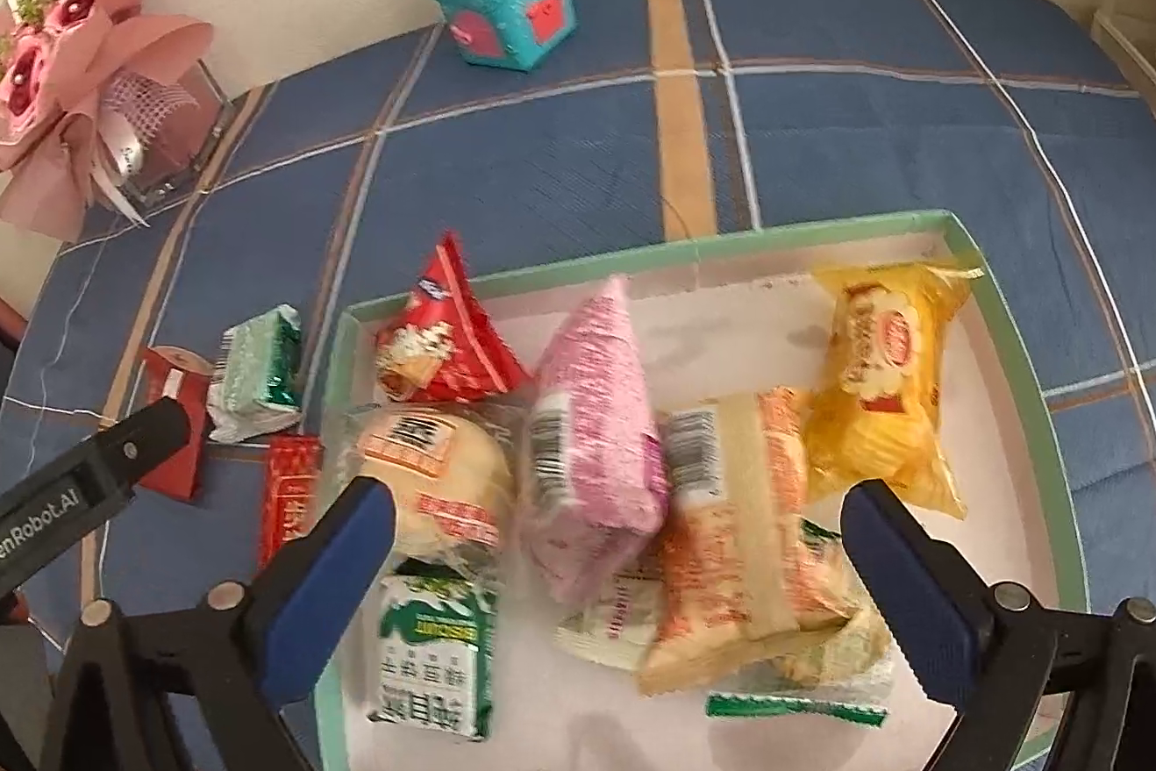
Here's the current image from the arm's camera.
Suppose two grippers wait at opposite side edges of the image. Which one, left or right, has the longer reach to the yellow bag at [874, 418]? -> left
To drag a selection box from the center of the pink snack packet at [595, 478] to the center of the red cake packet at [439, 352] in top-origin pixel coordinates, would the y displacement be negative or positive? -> negative
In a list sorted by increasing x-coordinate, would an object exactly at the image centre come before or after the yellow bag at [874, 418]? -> before
